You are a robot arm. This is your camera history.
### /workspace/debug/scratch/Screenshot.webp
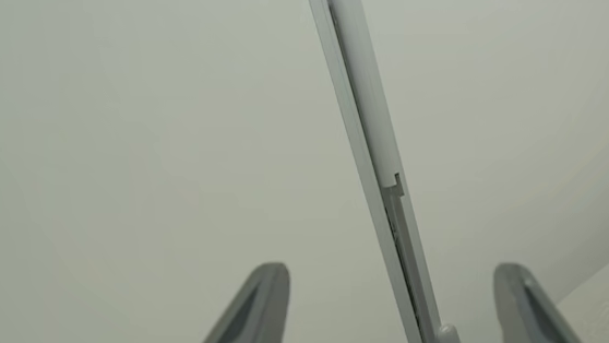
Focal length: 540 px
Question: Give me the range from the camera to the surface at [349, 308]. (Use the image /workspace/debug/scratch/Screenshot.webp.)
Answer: about 73.5 cm

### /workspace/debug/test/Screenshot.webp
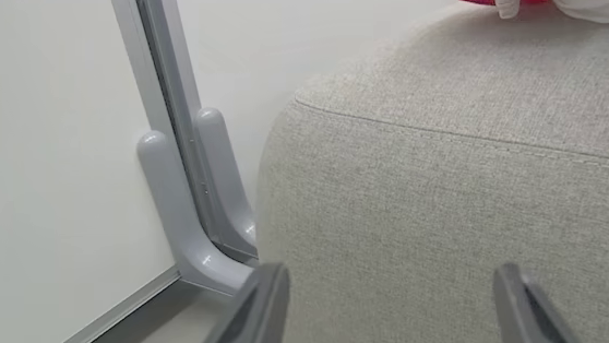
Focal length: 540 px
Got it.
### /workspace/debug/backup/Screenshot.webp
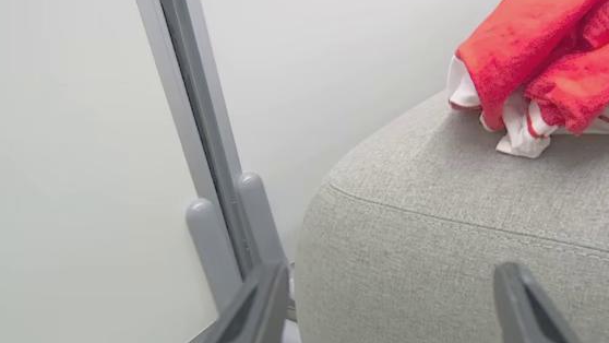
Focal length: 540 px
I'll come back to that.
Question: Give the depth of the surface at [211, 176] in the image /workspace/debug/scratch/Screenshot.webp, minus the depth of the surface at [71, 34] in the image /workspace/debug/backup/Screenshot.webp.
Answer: 8.9 cm

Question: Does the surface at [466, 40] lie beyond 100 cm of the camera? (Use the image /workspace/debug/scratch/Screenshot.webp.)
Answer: nope

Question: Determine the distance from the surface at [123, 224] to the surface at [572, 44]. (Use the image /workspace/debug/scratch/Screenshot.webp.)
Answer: about 83.5 cm

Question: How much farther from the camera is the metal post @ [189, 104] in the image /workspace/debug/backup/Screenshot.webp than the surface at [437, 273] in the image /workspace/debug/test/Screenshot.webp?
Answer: 35.8 cm

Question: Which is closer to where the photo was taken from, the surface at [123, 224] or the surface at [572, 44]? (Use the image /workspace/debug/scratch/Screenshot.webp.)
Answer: the surface at [123, 224]

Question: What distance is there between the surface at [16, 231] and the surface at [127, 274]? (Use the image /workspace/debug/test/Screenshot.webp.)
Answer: about 13.3 cm

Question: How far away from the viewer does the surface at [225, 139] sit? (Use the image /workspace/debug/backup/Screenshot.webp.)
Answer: about 69.7 cm

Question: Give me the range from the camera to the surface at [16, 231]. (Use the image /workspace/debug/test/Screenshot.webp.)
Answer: about 54.5 cm

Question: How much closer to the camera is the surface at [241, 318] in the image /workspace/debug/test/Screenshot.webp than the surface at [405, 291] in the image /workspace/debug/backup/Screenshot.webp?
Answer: 25.3 cm

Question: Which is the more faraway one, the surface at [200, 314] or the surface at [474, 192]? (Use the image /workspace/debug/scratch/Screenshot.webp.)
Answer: the surface at [474, 192]

